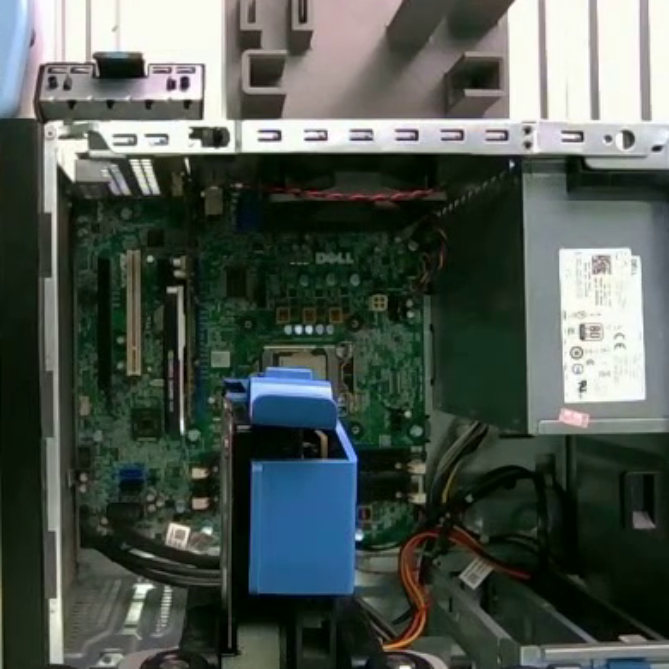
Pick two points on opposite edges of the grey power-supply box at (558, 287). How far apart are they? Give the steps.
Physical span ≈ 13.7 cm
Edges: (558, 162), (558, 433)
Span in the image = 433 - 162 = 271 px
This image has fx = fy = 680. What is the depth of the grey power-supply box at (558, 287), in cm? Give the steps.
Distance = focal length * physical span / span in the image = 680 * 13.7 / 271 = 34.4 cm
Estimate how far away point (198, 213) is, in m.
0.473
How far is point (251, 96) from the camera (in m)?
0.462
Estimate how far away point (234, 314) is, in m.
0.475
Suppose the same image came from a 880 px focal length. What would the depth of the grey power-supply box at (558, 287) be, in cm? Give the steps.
Distance = focal length * physical span / span in the image = 880 * 13.7 / 271 = 44.5 cm
